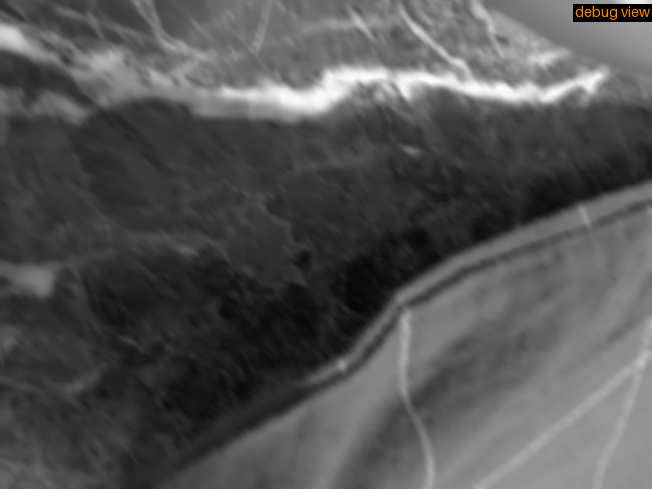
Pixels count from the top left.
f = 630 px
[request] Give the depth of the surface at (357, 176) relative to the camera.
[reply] 155 mm
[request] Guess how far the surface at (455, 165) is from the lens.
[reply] 170 mm
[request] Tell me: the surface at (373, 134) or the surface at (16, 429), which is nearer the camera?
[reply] the surface at (16, 429)
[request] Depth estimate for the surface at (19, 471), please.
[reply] 122 mm
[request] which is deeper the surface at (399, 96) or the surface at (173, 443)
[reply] the surface at (399, 96)
